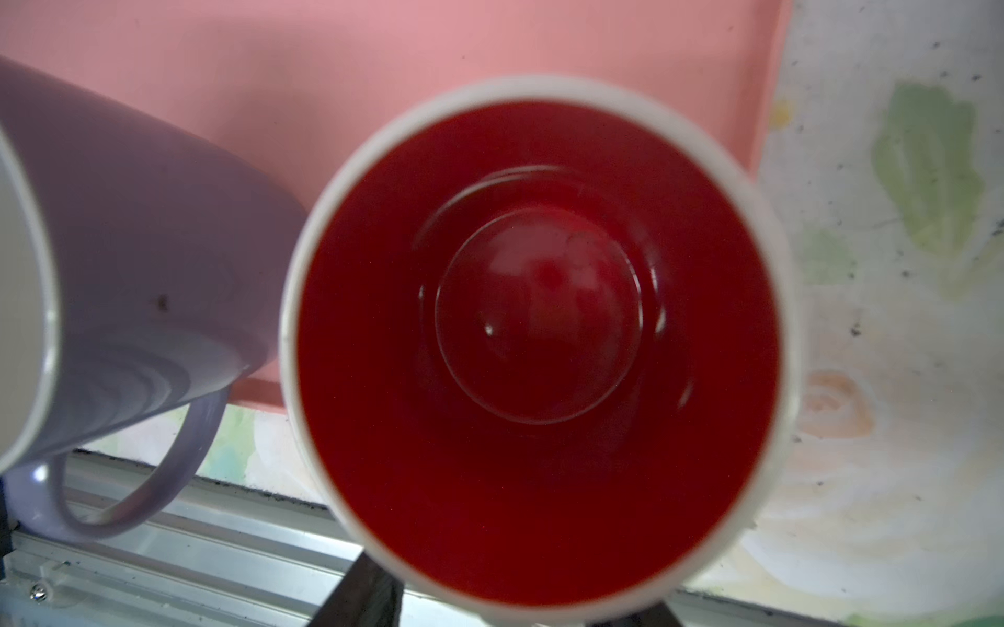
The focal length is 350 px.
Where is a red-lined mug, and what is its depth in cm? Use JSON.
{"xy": [538, 338], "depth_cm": 12.9}
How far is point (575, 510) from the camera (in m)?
0.082
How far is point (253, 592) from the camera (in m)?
0.188
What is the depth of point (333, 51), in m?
0.134
